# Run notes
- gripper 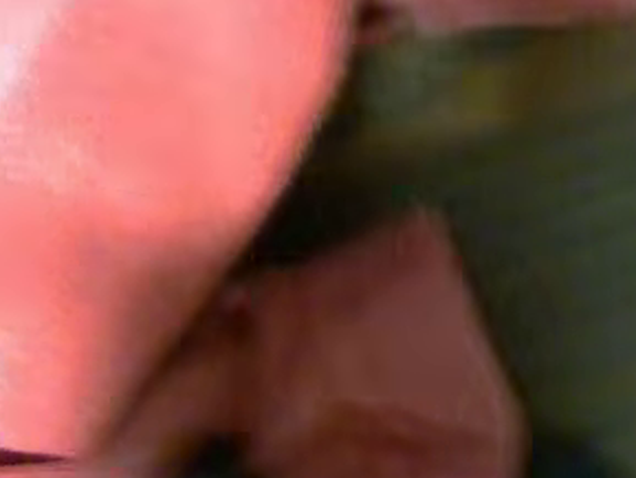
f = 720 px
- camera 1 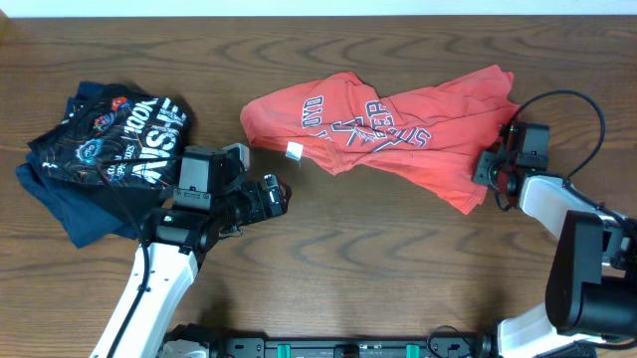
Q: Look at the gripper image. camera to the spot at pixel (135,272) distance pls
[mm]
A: About 91 millimeters from the camera.
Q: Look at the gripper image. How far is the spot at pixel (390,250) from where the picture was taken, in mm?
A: The camera is 93 millimeters from the spot at pixel (390,250).
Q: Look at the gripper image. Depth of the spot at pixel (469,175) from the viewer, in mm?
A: The depth is 100 millimeters.
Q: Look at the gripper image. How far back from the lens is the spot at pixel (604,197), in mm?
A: Its depth is about 97 millimeters.
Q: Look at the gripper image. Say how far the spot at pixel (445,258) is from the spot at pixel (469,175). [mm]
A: About 15 millimeters, straight-line.
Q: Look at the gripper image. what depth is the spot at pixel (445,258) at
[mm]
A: It's roughly 92 millimeters from the lens.
